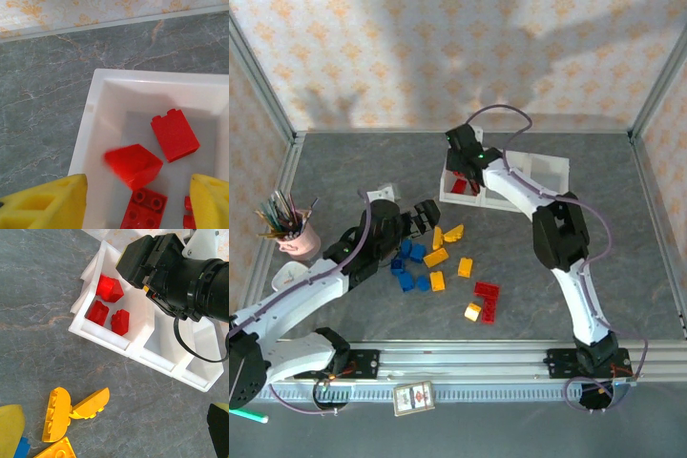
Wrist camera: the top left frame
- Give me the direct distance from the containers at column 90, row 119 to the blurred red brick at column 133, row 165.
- Roughly 4.7 centimeters
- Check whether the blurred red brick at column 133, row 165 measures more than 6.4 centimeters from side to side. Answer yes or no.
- No
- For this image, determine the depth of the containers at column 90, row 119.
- Roughly 14.0 centimeters
